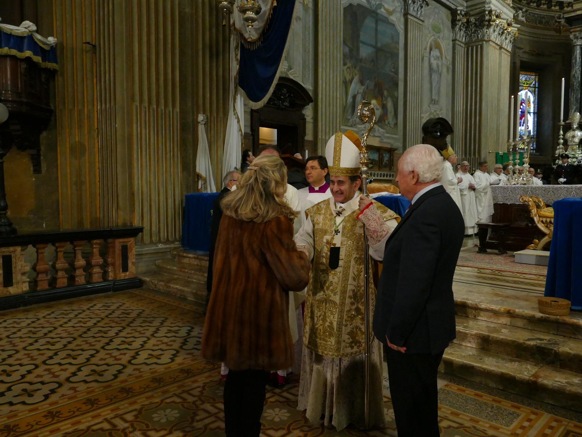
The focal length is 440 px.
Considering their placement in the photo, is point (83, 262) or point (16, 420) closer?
point (16, 420)

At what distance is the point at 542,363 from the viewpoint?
10.3 feet

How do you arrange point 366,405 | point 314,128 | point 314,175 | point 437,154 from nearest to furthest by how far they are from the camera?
point 437,154 < point 366,405 < point 314,175 < point 314,128

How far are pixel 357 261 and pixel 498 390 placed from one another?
4.86 feet

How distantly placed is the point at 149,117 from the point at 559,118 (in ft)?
59.4

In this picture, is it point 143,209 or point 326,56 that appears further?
point 326,56

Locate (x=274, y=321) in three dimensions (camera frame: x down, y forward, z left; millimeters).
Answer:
(482, 2053, 76)

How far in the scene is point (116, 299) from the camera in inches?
223

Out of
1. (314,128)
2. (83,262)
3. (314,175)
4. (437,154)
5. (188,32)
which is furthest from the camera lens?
(314,128)

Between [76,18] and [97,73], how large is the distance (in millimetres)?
959

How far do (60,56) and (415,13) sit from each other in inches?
391

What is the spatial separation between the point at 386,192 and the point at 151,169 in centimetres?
365

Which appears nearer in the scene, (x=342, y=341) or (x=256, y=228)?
(x=256, y=228)

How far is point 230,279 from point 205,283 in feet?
12.7

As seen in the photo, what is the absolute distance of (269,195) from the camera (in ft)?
6.65

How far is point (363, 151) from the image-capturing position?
2447mm

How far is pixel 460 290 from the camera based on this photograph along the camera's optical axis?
443 centimetres

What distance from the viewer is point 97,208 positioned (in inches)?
293

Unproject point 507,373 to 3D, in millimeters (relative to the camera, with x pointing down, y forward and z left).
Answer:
(1068, 3000, -1492)

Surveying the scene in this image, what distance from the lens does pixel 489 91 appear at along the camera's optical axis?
15.4 m

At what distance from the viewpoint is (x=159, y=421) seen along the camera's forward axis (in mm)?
2660

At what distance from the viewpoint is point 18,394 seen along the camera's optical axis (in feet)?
9.80

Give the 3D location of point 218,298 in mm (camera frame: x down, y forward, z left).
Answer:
(381, 2090, 346)
